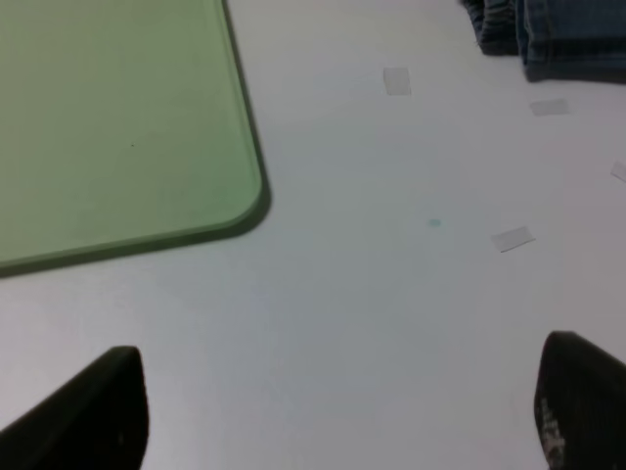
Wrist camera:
the point at <420, 136> distance from lens - 42.8 cm
the point at <113, 199> camera depth - 39.1 cm
distance the point at <246, 23> to the point at <299, 183> - 16.5 cm
camera depth of the point at <349, 340> - 34.9 cm
nearer of the point at <246, 23> and the point at <469, 301> - the point at <469, 301>
